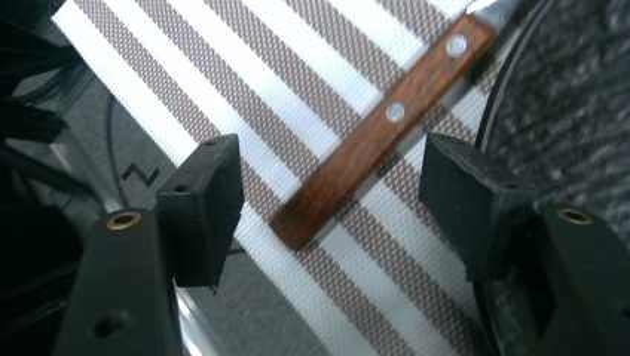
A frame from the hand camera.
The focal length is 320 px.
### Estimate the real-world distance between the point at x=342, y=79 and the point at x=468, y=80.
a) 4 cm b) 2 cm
a

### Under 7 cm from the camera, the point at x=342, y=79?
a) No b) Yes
a

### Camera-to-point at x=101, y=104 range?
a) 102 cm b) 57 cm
a

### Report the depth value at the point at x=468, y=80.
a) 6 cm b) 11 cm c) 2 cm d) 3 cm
b

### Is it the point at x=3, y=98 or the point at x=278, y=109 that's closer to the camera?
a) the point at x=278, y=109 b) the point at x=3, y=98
a

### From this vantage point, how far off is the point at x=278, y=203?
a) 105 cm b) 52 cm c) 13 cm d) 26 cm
c

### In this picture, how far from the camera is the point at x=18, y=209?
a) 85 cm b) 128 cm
a

